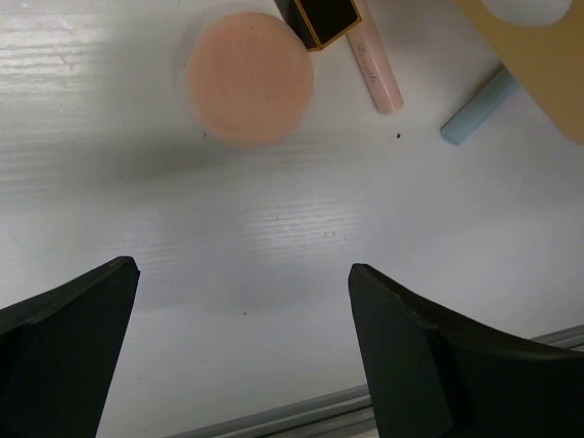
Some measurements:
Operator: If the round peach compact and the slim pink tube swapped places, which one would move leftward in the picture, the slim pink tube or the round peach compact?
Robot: the slim pink tube
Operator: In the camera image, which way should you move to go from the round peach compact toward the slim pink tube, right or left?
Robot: right
